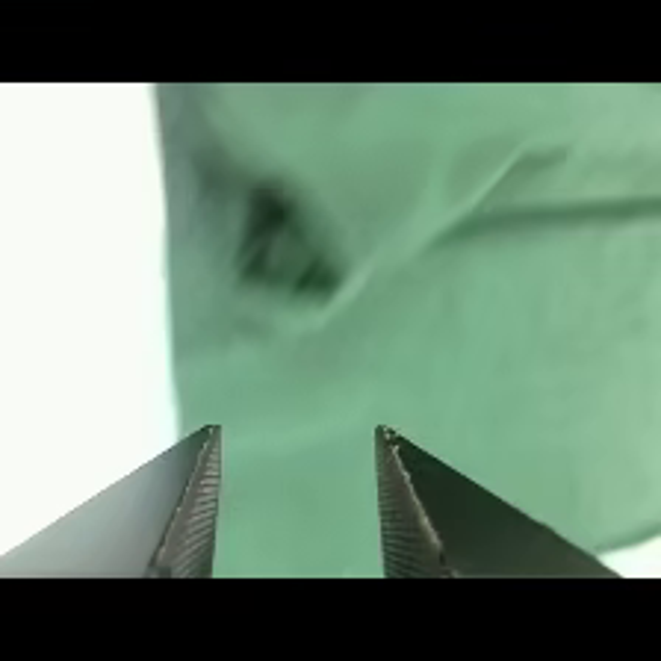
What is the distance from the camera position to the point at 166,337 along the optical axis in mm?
227

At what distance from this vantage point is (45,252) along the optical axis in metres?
0.199

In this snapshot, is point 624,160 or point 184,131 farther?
point 624,160

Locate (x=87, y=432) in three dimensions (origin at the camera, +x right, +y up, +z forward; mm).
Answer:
(-71, -29, 229)

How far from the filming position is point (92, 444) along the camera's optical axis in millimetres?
231

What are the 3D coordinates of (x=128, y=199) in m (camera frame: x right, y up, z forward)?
(-0.051, 0.041, 0.202)

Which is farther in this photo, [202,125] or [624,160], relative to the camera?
[624,160]

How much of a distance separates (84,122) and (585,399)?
261 millimetres

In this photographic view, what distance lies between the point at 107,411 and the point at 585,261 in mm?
204

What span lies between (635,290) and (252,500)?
19.8cm

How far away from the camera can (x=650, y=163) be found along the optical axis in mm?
291

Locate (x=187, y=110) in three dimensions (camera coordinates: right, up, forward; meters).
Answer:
(-0.034, 0.065, 0.198)

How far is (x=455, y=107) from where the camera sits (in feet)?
0.778

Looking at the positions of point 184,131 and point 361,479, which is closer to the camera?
point 184,131

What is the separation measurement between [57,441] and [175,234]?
7.6 cm

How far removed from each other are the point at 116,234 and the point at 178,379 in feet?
0.178

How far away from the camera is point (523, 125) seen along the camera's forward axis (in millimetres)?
253

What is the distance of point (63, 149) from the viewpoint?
0.623 feet

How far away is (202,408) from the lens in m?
0.245

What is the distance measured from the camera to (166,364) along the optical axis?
231mm

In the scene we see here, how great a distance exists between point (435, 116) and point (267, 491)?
0.151 meters
